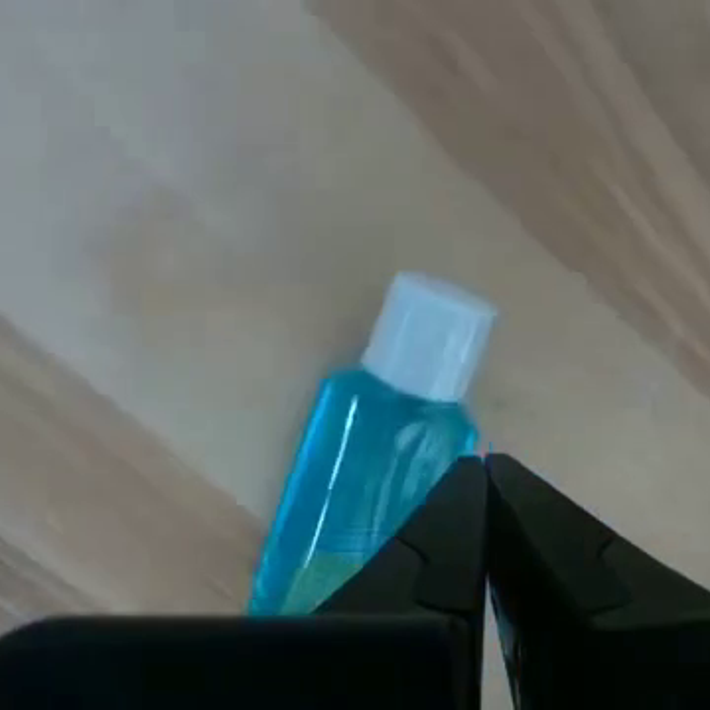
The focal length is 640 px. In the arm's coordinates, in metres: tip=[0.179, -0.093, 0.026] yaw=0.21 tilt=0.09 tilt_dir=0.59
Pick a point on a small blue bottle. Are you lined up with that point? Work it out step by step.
Small blue bottle: at (367, 464)
Where the gripper would land: (461, 393)
Error right in the picture ≈ -0.022 m
Error up in the picture ≈ -0.015 m
Picture right, in the arm's axes = (cos(yaw), sin(yaw)) = (cos(0.21), sin(0.21)) = (0.978, 0.208)
Picture up, in the arm's axes = (-sin(yaw), cos(yaw)) = (-0.208, 0.978)
Move = error right × picture right + error up × picture up = -0.022 × (0.978, 0.208) + (-0.015) × (-0.208, 0.978) = (-0.018, -0.019) m
New position = tip + move = (0.179, -0.093) + (-0.018, -0.019) = (0.161, -0.112) m
Distance to move = √((-0.018)² + (-0.019)²) = 0.026 m
Lined up (within 0.02 m)? 0.026 ≥ 0.02, so no
